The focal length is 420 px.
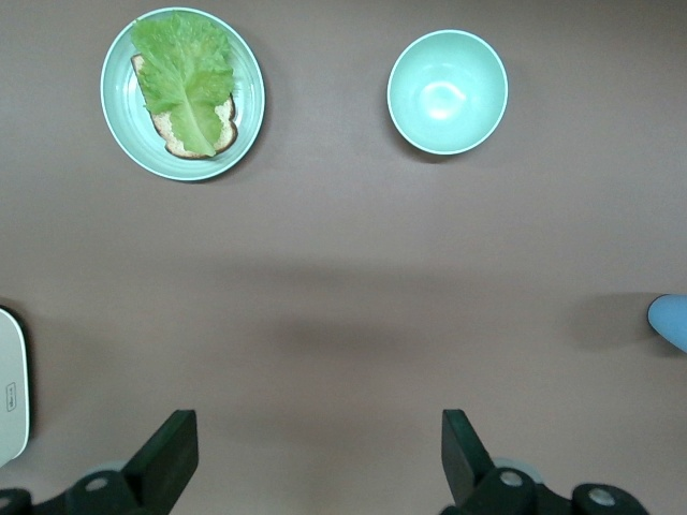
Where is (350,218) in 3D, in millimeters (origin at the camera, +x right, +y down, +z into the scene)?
(5, -58, 547)

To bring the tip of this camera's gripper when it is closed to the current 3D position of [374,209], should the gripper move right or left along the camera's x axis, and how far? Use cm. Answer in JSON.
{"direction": "right", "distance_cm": 4.6}

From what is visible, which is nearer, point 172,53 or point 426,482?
point 172,53

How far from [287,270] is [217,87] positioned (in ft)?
0.797

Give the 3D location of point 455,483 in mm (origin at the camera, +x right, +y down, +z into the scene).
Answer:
(34, 70, 131)

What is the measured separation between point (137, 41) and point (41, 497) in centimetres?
66.6

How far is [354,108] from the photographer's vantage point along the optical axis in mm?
524

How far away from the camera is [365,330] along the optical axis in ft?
1.879

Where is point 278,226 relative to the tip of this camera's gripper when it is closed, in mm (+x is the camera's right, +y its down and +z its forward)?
(-80, -109, 386)

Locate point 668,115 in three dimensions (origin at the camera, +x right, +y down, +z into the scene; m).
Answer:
(0.405, -0.185, 0.520)

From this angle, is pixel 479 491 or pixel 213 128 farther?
pixel 213 128

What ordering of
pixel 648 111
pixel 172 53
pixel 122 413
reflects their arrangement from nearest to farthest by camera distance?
1. pixel 172 53
2. pixel 648 111
3. pixel 122 413

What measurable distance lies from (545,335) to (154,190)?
0.563 m

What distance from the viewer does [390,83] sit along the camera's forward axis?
18.53 inches

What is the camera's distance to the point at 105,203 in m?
0.549

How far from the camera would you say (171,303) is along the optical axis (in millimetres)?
570

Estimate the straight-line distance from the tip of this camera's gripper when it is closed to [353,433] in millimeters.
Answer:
473

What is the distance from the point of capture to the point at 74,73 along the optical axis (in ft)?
1.714

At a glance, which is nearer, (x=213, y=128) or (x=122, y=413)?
(x=213, y=128)

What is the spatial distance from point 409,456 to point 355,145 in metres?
0.446

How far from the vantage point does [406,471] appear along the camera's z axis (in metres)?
0.608

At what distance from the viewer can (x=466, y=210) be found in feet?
1.783

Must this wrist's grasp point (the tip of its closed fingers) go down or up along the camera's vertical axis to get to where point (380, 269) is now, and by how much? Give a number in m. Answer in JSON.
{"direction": "up", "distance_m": 0.052}

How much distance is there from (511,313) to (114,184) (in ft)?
1.833

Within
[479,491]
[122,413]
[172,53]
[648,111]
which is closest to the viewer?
[479,491]

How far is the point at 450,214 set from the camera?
0.545 metres

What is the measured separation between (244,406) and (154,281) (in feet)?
0.708
